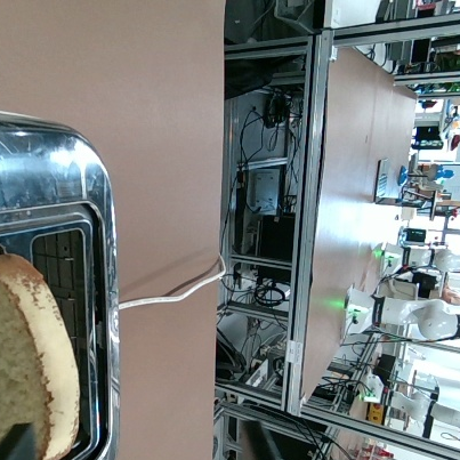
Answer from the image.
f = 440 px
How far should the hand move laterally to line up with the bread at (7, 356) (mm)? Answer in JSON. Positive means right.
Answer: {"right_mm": -56}
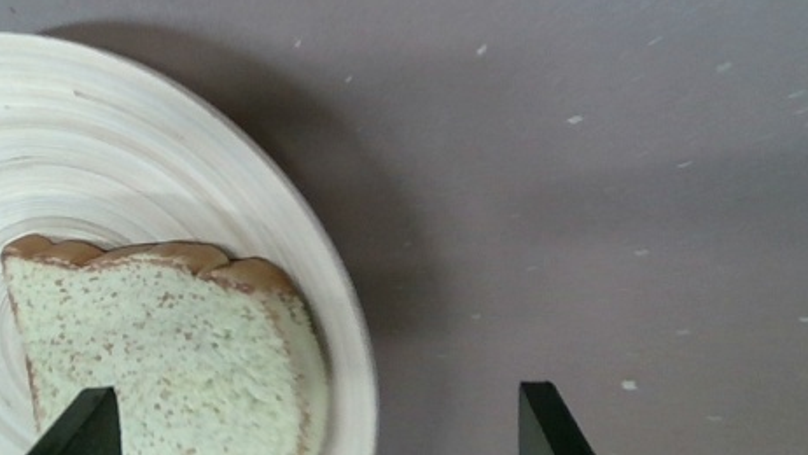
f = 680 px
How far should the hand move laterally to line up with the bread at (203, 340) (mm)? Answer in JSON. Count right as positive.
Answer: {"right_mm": -53}
